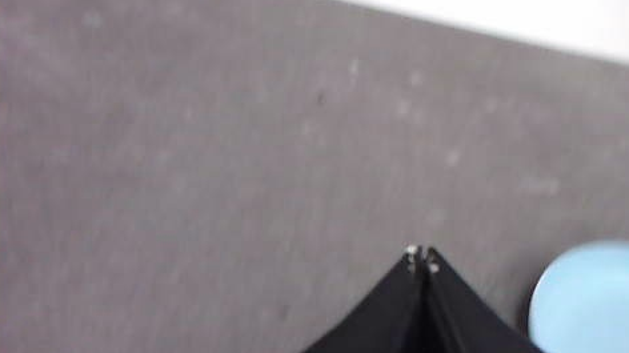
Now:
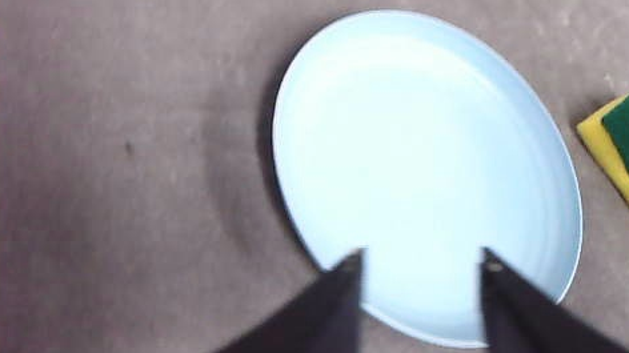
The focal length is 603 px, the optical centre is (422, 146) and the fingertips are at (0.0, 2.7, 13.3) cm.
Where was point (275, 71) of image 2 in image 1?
[527, 289]
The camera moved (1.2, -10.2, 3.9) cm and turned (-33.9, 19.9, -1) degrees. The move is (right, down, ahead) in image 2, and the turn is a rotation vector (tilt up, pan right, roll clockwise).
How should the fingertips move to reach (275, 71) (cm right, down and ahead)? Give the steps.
In image 1: (527, 289)
Lens distortion: small
Corrected for the turn = (527, 289) rotated by (33.9, -19.9, 1) degrees = (310, -84)
Shift in y = -84 - 71 = -155 px
Pixels from centre = -84 - 146 = -230 px
Depth = (focal length · move down - pixels from centre · move ahead) / shift = (603 · (-10.2) - (-230) · 3.9) / (-155) = (-6150.6 - (-897)) / (-155) = -5253.6 / (-155) = 33.9 cm
Right of the camera = (x - centre x) · depth / focal length = (275 - 422) · 33.9 / 603 = -8.3 cm
Down from the camera = (y - centre y) · depth / focal length = (71 - 146) · 33.9 / 603 = -4.2 cm
From the fingertips = (right, down, depth) - fingertips = (-8.3, -4.2, 33.9) - (0.0, 2.7, 13.3) = (-8.3, -6.9, 20.6) cm
Between the fingers? no
